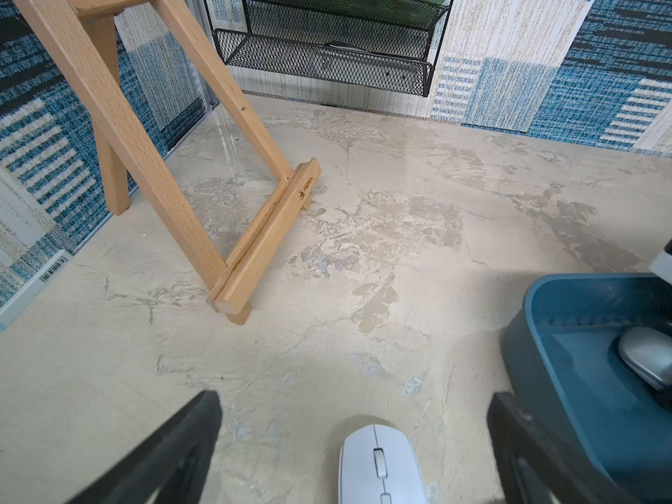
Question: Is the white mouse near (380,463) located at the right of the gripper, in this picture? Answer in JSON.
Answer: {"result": true}

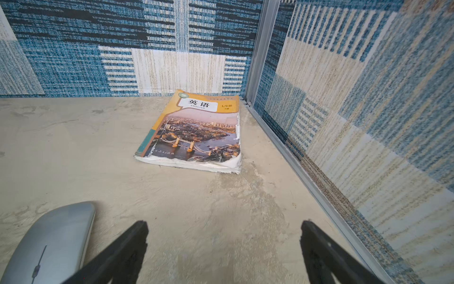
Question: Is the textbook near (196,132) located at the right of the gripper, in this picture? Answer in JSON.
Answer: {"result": false}

